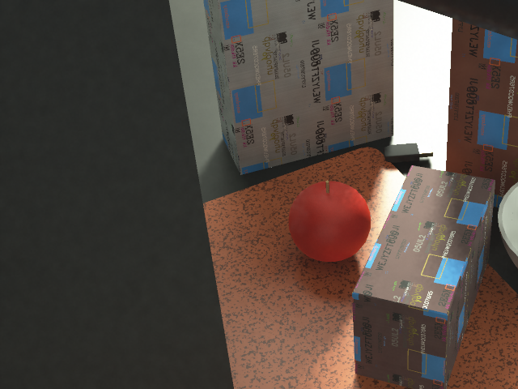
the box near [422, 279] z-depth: 59.3 cm.
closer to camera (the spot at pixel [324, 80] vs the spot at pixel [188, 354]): The spot at pixel [188, 354].
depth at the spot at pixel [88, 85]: 44.9 cm.
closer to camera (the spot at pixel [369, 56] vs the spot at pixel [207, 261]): The spot at pixel [207, 261].
